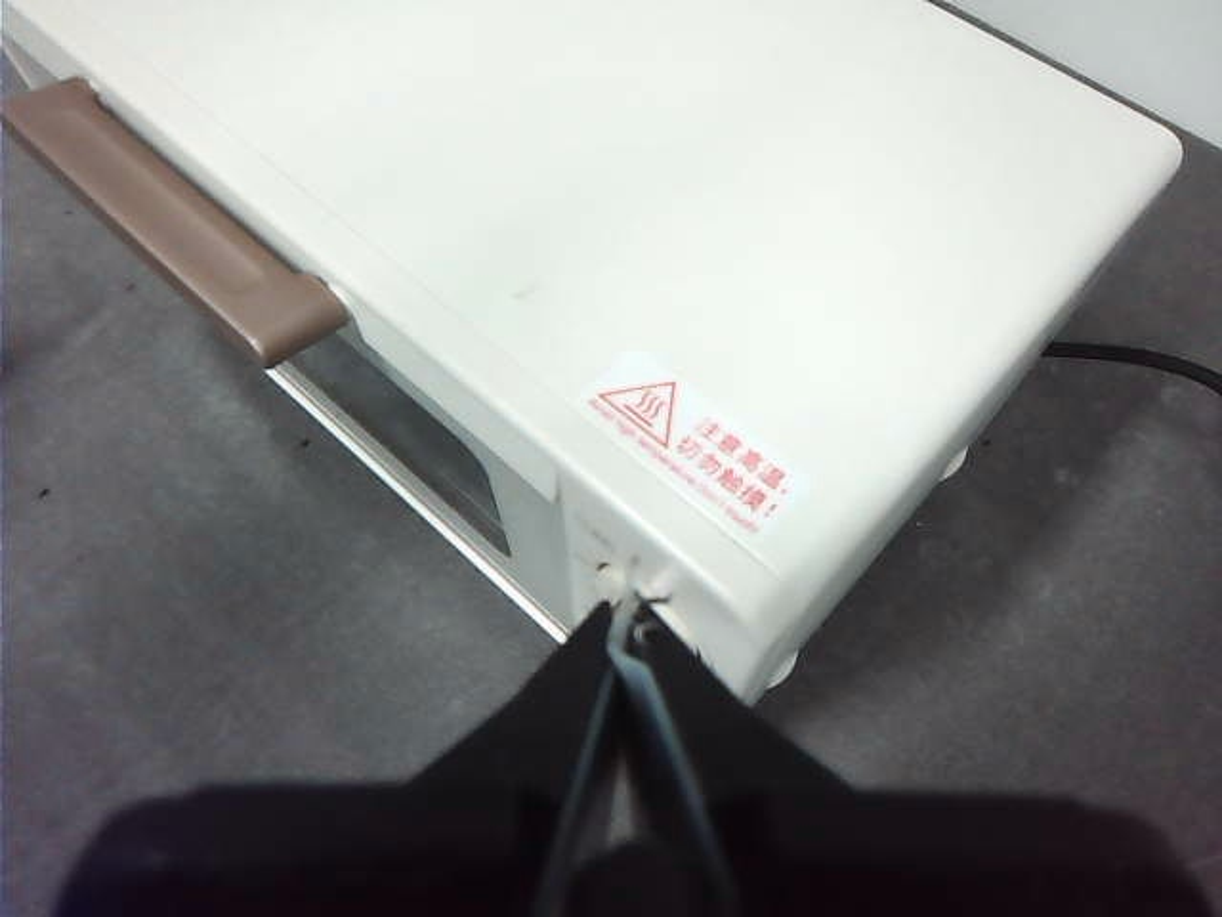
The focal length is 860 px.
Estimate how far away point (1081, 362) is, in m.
0.456
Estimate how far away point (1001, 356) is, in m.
0.212
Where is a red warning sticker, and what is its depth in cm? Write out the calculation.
Position in the image: (655, 415)
Edge pixels: (606, 375), (781, 513)
Span in pixels = √((781 − 606)² + (513 − 375)²) = 223 px
Physical span ≈ 5.1 cm
Depth = focal length × physical span / span in pixels = 860 × 5.1 / 223 = 19.7 cm
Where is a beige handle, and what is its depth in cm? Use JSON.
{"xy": [277, 310], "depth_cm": 22.1}
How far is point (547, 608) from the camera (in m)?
0.338
